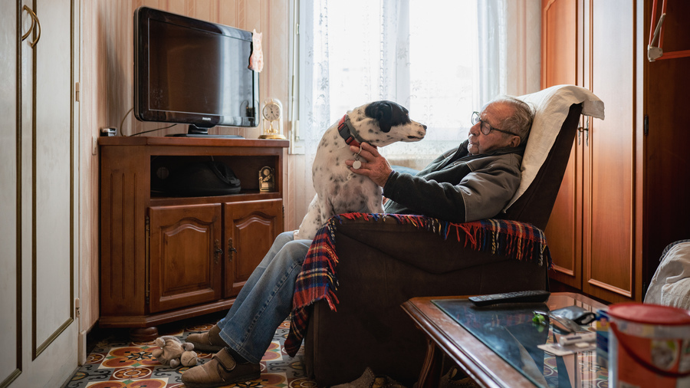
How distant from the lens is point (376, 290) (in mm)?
1496

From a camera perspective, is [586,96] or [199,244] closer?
[586,96]

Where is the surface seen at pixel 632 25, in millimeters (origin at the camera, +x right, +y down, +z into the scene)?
(1422, -831, 2383)

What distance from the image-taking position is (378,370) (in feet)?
4.99

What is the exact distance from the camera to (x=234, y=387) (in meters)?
1.63

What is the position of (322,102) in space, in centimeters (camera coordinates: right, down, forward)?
(-14, -59, 308)

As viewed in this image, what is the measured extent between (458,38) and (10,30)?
2.72 meters

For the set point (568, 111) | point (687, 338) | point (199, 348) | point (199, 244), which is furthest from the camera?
point (199, 244)

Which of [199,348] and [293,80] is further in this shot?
[293,80]

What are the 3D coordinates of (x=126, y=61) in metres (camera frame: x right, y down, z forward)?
(-1.19, -0.72, 2.64)

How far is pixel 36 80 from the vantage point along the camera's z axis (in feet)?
4.65

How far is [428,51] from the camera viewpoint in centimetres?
326

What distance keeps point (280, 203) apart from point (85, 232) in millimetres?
956

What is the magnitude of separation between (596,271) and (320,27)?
2.20 metres

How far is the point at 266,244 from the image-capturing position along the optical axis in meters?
2.53

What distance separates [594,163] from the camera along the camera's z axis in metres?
2.74

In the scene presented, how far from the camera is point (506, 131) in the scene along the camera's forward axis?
169 cm

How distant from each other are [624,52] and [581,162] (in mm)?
672

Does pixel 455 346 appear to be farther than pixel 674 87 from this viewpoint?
No

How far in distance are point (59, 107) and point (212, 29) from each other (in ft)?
3.74

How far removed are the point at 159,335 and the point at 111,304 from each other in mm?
262

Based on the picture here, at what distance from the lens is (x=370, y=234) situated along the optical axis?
147 centimetres

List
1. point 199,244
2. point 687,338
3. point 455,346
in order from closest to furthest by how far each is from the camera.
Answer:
1. point 687,338
2. point 455,346
3. point 199,244
